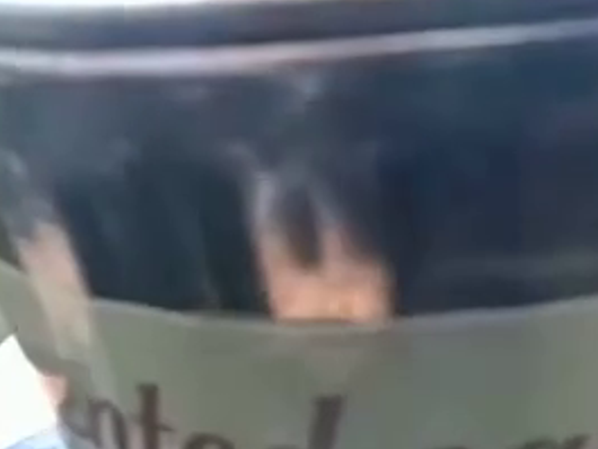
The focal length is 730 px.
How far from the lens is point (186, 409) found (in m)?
0.056

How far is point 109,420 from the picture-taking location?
60 mm

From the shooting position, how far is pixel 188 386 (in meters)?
0.055

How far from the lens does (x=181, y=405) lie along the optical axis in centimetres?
5.6
